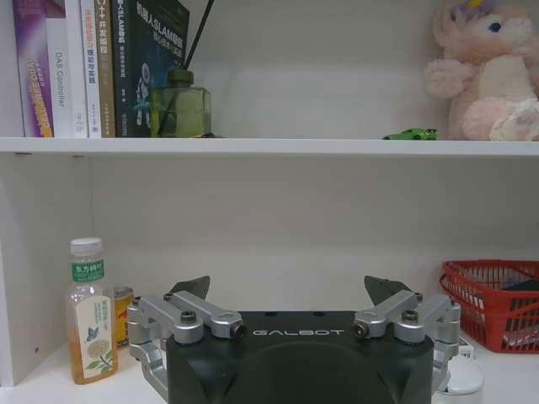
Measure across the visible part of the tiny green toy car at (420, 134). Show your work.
Actual span ~ 6.6 cm
Endpoints: (392, 134), (437, 134)
Apparent span = 437 - 392 = 45 px
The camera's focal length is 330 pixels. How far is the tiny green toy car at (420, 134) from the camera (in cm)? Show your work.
Distance = focal length * actual span / apparent span = 330 * 6.6 / 45 = 48.4 cm
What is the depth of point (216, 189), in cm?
67.5
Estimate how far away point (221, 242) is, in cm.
68.9
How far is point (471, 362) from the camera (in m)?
0.372
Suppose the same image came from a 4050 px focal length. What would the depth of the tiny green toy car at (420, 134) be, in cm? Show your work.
Distance = focal length * actual span / apparent span = 4050 * 6.6 / 45 = 594.0 cm
